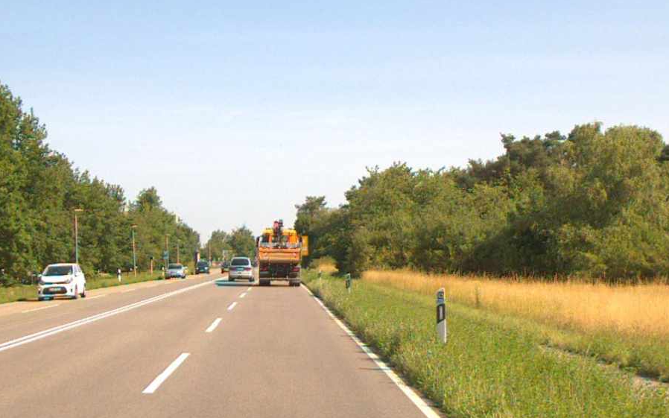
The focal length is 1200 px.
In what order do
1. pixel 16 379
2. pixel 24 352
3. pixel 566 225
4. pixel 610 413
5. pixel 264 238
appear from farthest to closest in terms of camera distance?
pixel 566 225, pixel 264 238, pixel 24 352, pixel 16 379, pixel 610 413

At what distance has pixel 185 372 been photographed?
16.6m

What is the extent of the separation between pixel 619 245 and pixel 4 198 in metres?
37.6

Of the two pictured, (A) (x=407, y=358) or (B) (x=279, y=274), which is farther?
(B) (x=279, y=274)

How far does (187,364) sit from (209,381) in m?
2.40

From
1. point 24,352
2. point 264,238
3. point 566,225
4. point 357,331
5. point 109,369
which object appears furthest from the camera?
point 566,225

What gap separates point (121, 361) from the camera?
18468 millimetres

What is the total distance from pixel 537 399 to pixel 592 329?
44.4 feet

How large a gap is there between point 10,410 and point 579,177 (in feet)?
233

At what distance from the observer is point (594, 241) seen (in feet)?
248

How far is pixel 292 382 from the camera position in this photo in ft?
50.9

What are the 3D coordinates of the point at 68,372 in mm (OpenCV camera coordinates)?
(-3667, 2149, 16390)

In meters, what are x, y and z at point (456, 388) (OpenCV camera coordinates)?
(1.32, 1.86, 13.01)

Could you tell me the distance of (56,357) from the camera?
18753 mm

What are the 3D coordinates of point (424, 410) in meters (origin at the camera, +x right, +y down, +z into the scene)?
(0.95, 2.03, 12.65)

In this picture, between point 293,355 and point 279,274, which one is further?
point 279,274

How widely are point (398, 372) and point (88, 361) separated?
4860 mm

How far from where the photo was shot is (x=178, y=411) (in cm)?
1232

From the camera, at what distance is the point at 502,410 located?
33.2ft

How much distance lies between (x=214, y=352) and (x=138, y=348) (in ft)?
5.18

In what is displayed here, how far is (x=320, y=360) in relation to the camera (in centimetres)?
1902

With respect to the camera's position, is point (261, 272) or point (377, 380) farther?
point (261, 272)

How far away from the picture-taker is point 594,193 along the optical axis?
8020cm
